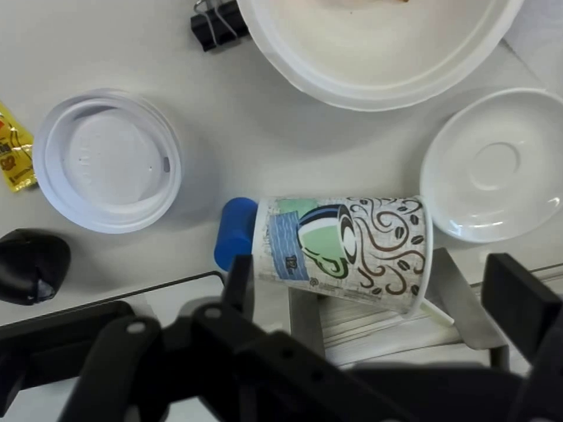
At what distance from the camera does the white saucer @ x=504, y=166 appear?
32.9 cm
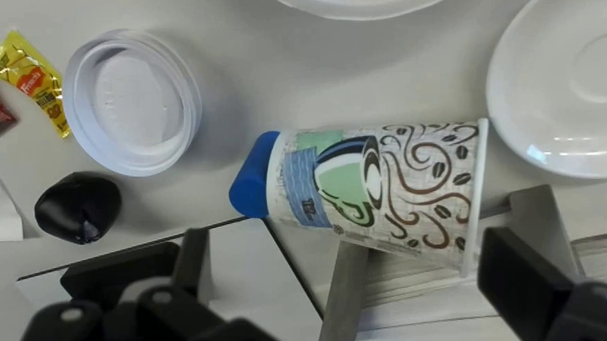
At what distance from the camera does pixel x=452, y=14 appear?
28.9 cm
